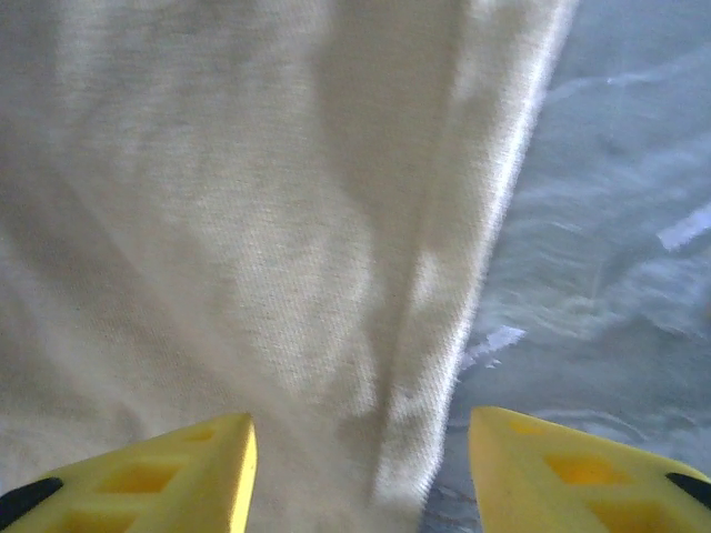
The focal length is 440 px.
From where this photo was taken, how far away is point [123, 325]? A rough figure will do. 17 cm
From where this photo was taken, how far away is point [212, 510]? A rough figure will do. 7 cm
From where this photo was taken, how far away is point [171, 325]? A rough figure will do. 16 cm
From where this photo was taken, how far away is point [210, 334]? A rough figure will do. 15 cm
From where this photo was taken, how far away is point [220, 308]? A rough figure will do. 14 cm
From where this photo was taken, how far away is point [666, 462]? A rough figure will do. 7 cm
